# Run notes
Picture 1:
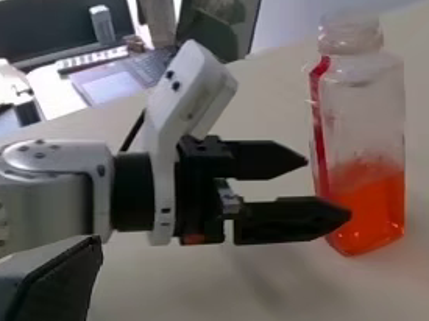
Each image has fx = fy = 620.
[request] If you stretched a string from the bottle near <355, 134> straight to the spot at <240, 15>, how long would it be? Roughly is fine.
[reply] Roughly 752 millimetres
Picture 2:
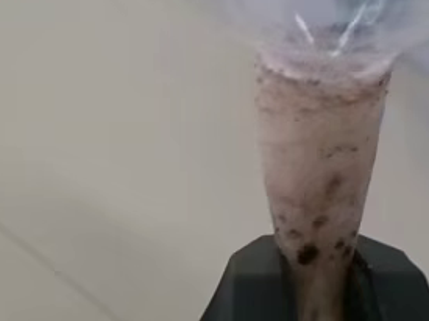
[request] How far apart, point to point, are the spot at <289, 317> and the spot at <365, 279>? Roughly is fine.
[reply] Roughly 14 millimetres
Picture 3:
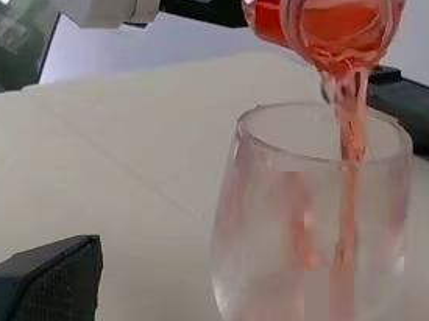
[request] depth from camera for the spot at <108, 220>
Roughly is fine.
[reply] Roughly 479 millimetres
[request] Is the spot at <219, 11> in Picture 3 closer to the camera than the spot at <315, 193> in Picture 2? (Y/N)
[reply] N
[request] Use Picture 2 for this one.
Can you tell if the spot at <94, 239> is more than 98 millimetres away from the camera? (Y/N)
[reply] Y
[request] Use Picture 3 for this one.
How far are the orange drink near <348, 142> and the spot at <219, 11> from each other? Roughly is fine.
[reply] Roughly 89 millimetres
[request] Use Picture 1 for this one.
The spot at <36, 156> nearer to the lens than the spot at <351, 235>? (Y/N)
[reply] Y
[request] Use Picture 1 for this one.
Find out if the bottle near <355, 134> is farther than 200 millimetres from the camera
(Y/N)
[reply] Y
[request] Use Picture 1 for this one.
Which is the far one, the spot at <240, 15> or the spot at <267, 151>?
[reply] The spot at <240, 15>
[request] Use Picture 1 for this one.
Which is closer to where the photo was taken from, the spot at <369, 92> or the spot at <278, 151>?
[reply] The spot at <369, 92>
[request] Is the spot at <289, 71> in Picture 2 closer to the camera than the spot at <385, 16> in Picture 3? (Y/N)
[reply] Y
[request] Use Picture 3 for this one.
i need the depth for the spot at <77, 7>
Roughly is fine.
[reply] Roughly 219 millimetres
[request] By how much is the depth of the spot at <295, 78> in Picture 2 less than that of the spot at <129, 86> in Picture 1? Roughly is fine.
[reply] 980 millimetres
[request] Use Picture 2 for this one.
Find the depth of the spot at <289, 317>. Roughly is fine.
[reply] Roughly 71 millimetres
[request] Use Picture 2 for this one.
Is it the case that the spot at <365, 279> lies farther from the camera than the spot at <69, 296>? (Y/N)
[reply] N
